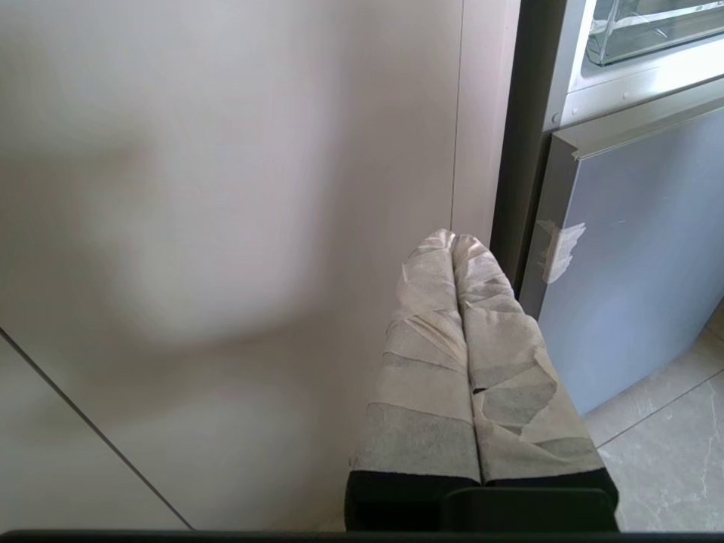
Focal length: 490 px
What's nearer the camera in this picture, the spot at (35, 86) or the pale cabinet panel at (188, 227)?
Looks like the spot at (35, 86).
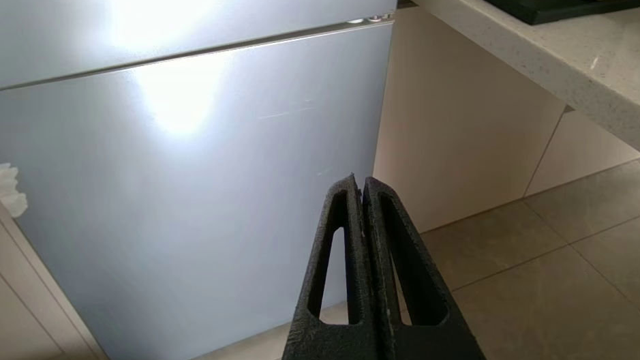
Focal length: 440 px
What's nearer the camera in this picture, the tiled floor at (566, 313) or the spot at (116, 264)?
Looks like the spot at (116, 264).
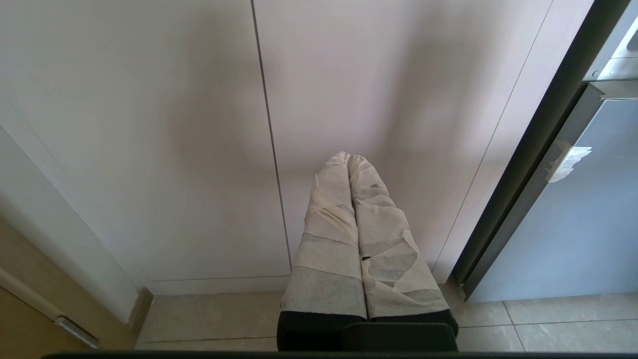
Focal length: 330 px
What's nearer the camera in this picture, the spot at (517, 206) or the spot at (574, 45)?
Looks like the spot at (574, 45).
